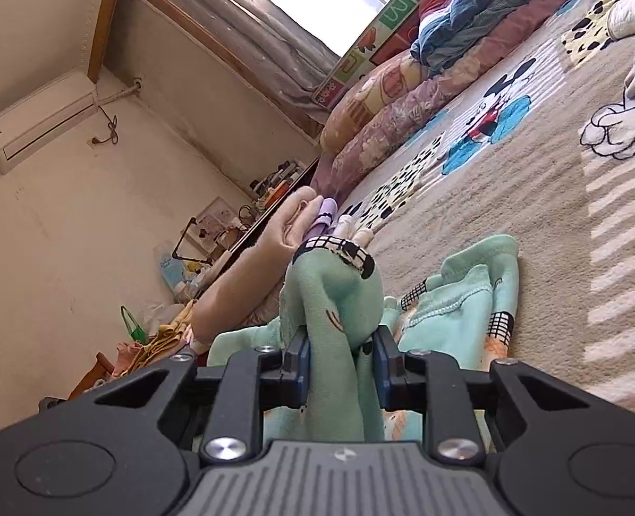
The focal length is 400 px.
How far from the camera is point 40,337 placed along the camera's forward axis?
1.569m

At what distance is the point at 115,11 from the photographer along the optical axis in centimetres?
199.5

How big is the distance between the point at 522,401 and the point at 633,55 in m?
0.385

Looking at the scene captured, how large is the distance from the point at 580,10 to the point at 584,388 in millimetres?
746

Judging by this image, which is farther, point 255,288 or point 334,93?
point 334,93

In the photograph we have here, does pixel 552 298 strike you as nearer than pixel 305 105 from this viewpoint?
Yes

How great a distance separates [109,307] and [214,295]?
1.554 metres

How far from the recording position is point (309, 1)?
154.2 cm

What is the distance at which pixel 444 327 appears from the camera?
0.735 ft

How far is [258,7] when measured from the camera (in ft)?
5.046

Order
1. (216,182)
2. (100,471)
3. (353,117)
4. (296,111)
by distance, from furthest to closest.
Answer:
(216,182) → (296,111) → (353,117) → (100,471)

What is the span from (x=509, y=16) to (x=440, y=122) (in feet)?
1.220

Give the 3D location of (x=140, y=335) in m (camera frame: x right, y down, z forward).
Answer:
(-0.771, 0.337, 1.578)

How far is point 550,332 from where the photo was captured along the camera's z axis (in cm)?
17.1

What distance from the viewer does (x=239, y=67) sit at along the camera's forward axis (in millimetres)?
1895

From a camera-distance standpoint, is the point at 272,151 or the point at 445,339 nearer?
the point at 445,339

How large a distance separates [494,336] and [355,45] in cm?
164.1

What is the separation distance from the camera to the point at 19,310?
5.097 ft

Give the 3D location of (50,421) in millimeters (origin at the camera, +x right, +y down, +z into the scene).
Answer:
(-49, 30, 56)

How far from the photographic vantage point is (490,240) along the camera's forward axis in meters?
0.252

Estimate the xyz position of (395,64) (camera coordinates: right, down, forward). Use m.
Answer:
(0.261, -0.667, 1.231)

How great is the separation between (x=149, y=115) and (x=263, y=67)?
1147 millimetres

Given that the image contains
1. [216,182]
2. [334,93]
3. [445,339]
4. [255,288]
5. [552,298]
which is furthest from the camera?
[216,182]
